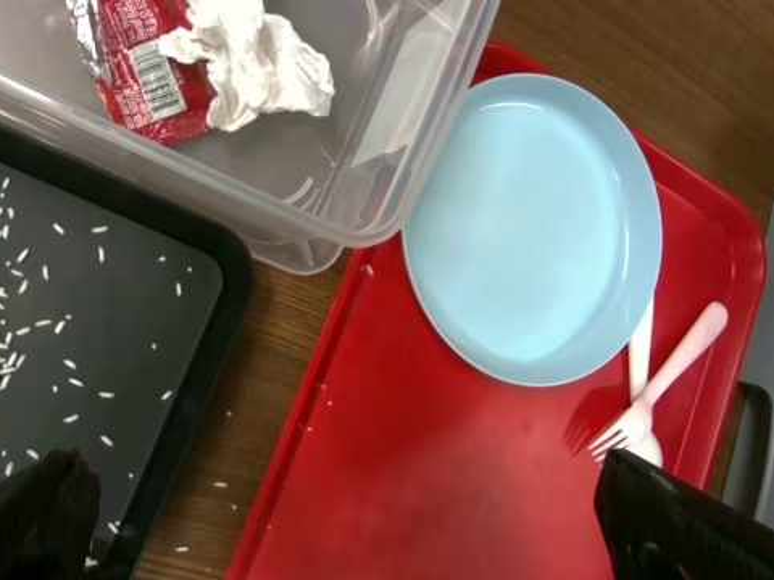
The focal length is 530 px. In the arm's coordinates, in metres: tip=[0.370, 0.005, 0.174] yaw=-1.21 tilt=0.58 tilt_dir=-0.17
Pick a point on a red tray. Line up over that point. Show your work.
Red tray: at (431, 480)
Spot straight below the gripper: (232, 368)
Error right in the picture ≈ 0.115 m
Error up in the picture ≈ -0.068 m
Picture right, in the arm's axes = (cos(yaw), sin(yaw)) = (cos(-1.21), sin(-1.21)) = (0.353, -0.936)
Picture up, in the arm's axes = (-sin(yaw), cos(yaw)) = (0.936, 0.353)
Move = error right * picture right + error up * picture up = 0.115 * (0.353, -0.936) + (-0.068) * (0.936, 0.353) = (-0.023, -0.132) m
Target = tip + move = (0.370, 0.005) + (-0.023, -0.132) = (0.347, -0.127) m
Length of the move = sqrt((-0.023)^2 + (-0.132)^2) = 0.134 m
Lined up before the move (within 0.02 m)? 0.134 >= 0.02, so no
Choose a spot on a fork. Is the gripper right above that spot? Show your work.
Fork: at (628, 432)
Spot straight below the gripper: (232, 368)
Error right in the picture ≈ 0.243 m
Error up in the picture ≈ -0.045 m
Picture right, in the arm's axes = (cos(yaw), sin(yaw)) = (cos(-1.21), sin(-1.21)) = (0.353, -0.936)
Picture up, in the arm's axes = (-sin(yaw), cos(yaw)) = (0.936, 0.353)
Move = error right * picture right + error up * picture up = 0.243 * (0.353, -0.936) + (-0.045) * (0.936, 0.353) = (0.044, -0.243) m
Target = tip + move = (0.370, 0.005) + (0.044, -0.243) = (0.414, -0.238) m
Length of the move = sqrt(0.044^2 + (-0.243)^2) = 0.247 m
Lined up (within 0.02 m)? 0.247 >= 0.02, so no
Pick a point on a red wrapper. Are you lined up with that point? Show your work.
Red wrapper: at (158, 95)
Spot straight below the gripper: (232, 368)
Error right in the picture ≈ -0.039 m
Error up in the picture ≈ 0.130 m
Picture right, in the arm's axes = (cos(yaw), sin(yaw)) = (cos(-1.21), sin(-1.21)) = (0.353, -0.936)
Picture up, in the arm's axes = (-sin(yaw), cos(yaw)) = (0.936, 0.353)
Move = error right * picture right + error up * picture up = -0.039 * (0.353, -0.936) + 0.130 * (0.936, 0.353) = (0.108, 0.082) m
Target = tip + move = (0.370, 0.005) + (0.108, 0.082) = (0.478, 0.087) m
Length of the move = sqrt(0.108^2 + 0.082^2) = 0.136 m
Lined up (within 0.02 m)? 0.136 >= 0.02, so no
